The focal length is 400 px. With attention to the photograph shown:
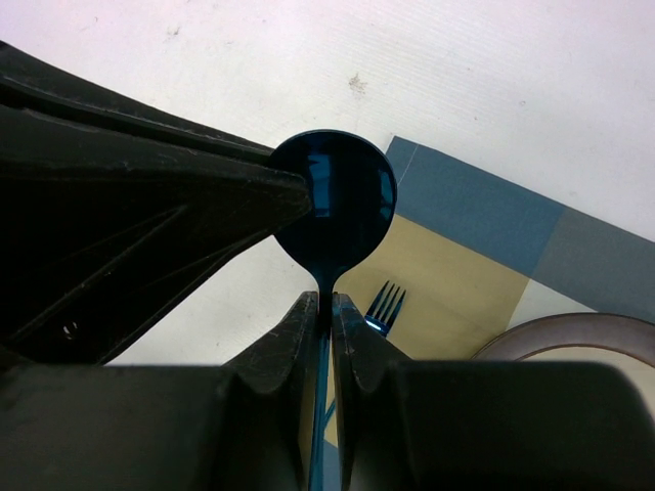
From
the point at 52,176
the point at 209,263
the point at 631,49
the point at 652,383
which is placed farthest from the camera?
the point at 631,49

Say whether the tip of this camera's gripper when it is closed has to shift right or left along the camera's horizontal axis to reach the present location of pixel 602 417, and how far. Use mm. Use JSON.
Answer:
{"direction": "right", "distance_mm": 22}

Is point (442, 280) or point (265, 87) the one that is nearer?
point (442, 280)

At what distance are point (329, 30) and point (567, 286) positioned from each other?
11.74 inches

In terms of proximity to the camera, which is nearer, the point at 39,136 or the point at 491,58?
the point at 39,136

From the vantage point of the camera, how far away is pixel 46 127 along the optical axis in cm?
7.6

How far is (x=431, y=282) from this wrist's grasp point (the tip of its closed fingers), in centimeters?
19.8

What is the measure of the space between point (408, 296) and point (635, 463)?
12.02 inches

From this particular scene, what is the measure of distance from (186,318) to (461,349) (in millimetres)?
241

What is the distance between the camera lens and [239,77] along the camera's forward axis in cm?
37.9

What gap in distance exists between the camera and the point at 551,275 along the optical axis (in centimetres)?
31.0

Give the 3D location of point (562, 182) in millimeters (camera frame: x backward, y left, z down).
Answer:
(-318, -190, -49)

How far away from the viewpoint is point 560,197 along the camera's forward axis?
0.318 meters

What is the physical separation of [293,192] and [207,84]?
1.054ft

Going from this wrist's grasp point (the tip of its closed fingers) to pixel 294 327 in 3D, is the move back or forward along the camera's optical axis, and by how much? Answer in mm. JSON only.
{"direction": "back", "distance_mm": 44}

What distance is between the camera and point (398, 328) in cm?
32.9

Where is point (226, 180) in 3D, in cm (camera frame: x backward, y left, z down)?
(-9.8, 2.4, -1.5)

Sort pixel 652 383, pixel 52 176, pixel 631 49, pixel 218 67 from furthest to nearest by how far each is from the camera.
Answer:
pixel 218 67 > pixel 631 49 > pixel 652 383 > pixel 52 176

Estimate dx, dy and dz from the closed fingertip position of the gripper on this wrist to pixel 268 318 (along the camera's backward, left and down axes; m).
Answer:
(-0.206, 0.049, 0.045)

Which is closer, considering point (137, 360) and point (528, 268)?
point (528, 268)

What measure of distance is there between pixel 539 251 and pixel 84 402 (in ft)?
1.111

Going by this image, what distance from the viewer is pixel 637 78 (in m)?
0.314

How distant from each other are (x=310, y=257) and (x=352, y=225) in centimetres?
1.7

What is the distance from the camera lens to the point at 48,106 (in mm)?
82

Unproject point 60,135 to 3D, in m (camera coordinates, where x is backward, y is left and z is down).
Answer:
(-0.077, 0.051, -0.021)

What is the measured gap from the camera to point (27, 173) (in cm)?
6.8

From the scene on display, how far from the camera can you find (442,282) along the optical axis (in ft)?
1.066
